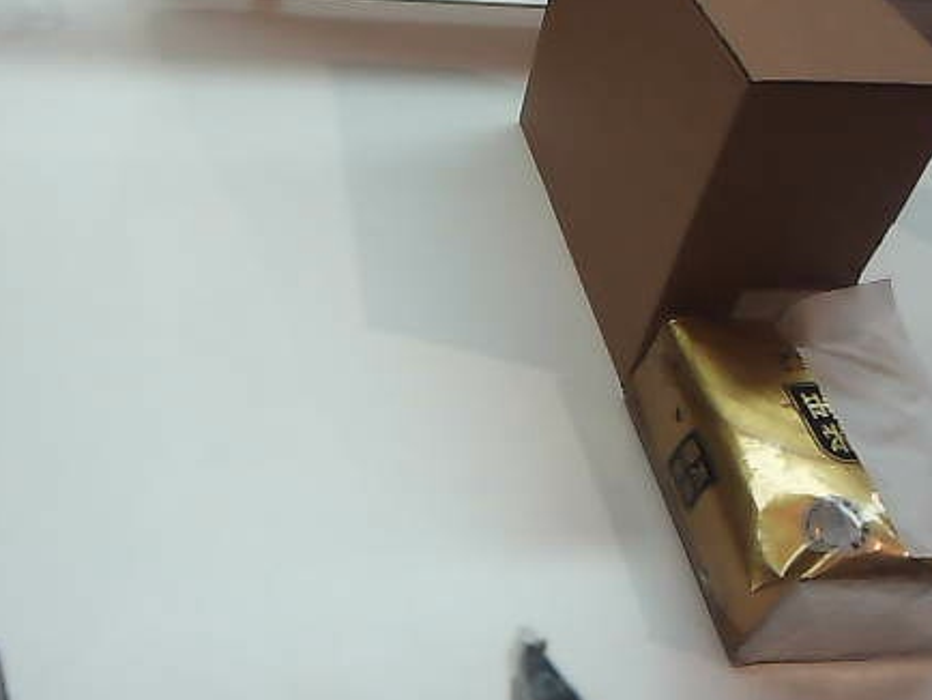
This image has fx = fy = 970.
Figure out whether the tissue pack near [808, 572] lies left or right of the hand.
right
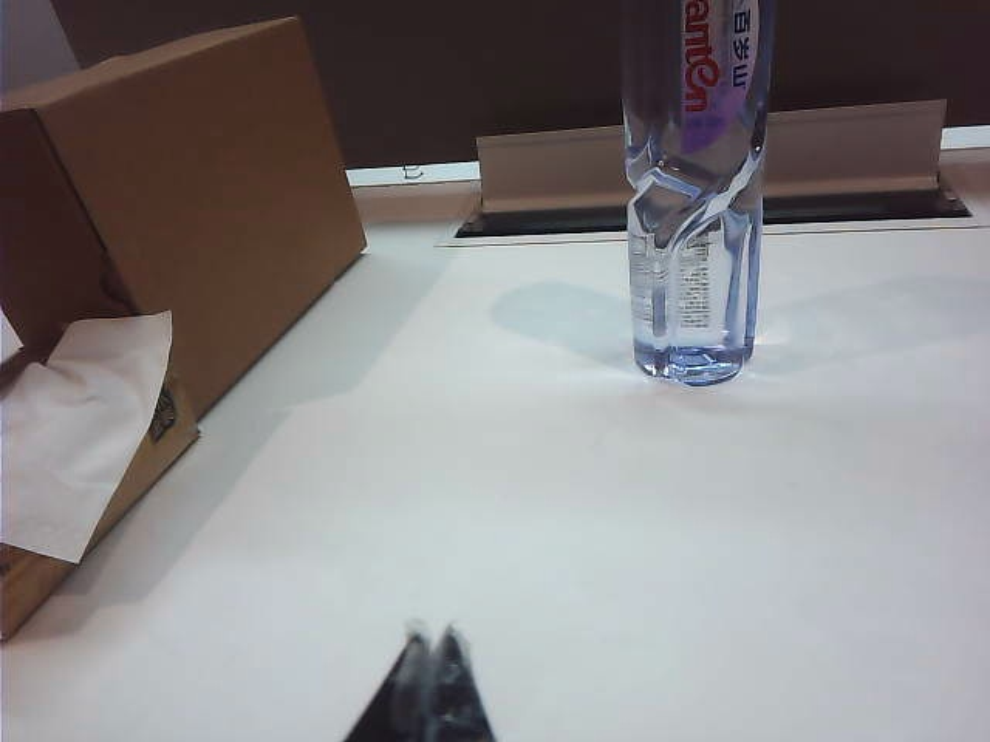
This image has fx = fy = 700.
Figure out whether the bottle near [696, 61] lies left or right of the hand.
right
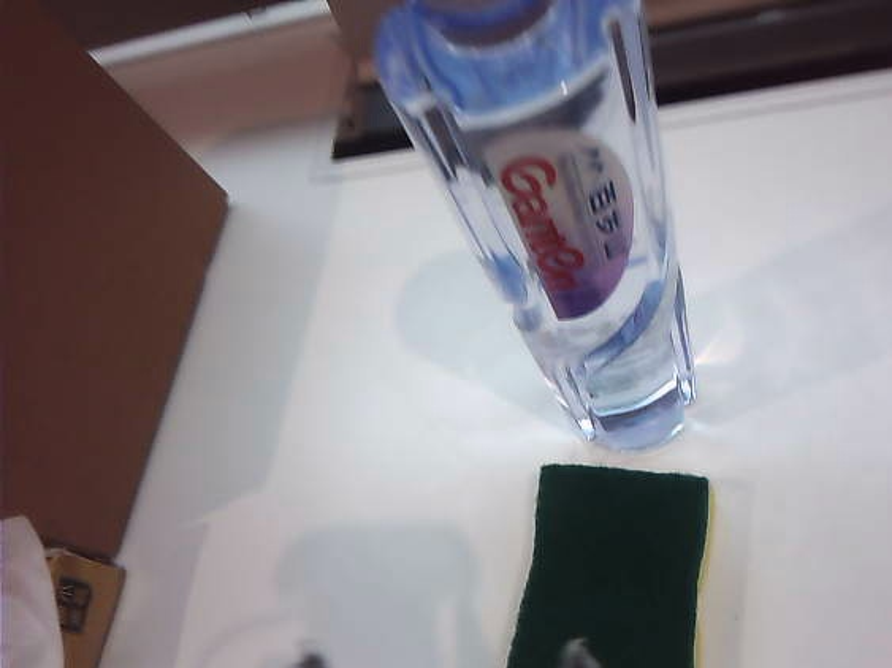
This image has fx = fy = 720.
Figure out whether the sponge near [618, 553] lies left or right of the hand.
right
